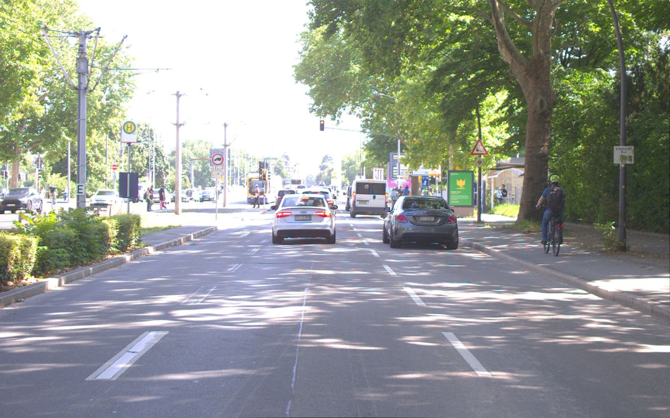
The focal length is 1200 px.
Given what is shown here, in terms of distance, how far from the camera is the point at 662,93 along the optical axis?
39.9 metres

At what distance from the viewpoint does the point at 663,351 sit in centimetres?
1211

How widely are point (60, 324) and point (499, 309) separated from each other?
581cm

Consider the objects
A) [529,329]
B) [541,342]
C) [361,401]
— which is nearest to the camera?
[361,401]

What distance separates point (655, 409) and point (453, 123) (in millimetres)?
46258

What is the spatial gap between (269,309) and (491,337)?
346 centimetres

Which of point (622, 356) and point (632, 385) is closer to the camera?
point (632, 385)

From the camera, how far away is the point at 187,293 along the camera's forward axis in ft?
58.1

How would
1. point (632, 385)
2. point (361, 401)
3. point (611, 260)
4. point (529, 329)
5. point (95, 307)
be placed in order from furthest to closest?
point (611, 260) → point (95, 307) → point (529, 329) → point (632, 385) → point (361, 401)

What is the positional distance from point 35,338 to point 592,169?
1395 inches

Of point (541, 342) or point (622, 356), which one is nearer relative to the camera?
point (622, 356)

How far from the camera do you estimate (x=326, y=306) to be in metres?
15.7

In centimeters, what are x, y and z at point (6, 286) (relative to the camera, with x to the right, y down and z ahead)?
(-480, 120, 1762)

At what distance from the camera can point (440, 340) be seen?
12316mm

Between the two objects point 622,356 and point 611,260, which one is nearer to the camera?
point 622,356

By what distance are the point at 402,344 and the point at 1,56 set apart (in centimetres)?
5115

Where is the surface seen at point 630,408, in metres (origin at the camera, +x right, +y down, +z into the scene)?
(2.19, 1.49, 8.78)

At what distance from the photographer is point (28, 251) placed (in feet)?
60.5

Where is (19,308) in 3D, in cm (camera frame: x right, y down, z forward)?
(-426, 141, 1622)

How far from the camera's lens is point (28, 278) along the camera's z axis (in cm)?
1868

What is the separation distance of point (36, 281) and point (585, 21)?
1103 inches

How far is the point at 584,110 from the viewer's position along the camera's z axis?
43890mm

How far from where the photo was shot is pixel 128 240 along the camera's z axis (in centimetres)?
2767
